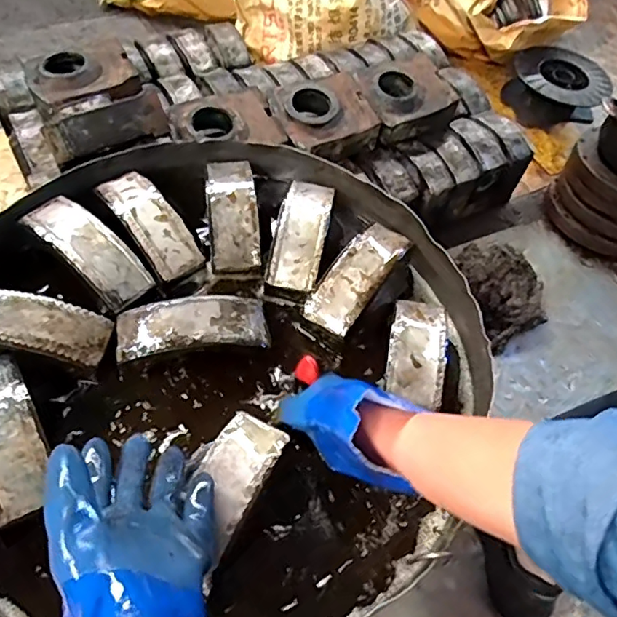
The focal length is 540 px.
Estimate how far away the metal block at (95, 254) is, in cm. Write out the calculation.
Opposite edges: (43, 204), (137, 299)
Physical size ≈ 14.9 cm
Size in pixels = sqrt((137 - 43)^2 + (299 - 204)^2) = 134 px
Depth = focal length * physical size / size in pixels = 540 * 14.9 / 134 = 60.0 cm
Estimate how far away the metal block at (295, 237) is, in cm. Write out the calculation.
Opposite edges: (312, 183), (287, 290)
Physical size ≈ 13.3 cm
Size in pixels = sqrt((312 - 287)^2 + (290 - 183)^2) = 110 px
Depth = focal length * physical size / size in pixels = 540 * 13.3 / 110 = 65.3 cm
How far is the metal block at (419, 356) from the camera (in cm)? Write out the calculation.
Opposite edges: (425, 303), (411, 402)
Physical size ≈ 10.6 cm
Size in pixels = sqrt((425 - 411)^2 + (402 - 303)^2) = 100 px
Depth = focal length * physical size / size in pixels = 540 * 10.6 / 100 = 57.2 cm
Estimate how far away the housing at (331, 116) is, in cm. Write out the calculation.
Opposite edges: (302, 81), (351, 155)
Physical size ≈ 16.9 cm
Size in pixels = sqrt((351 - 302)^2 + (155 - 81)^2) = 89 px
Depth = focal length * physical size / size in pixels = 540 * 16.9 / 89 = 102.5 cm
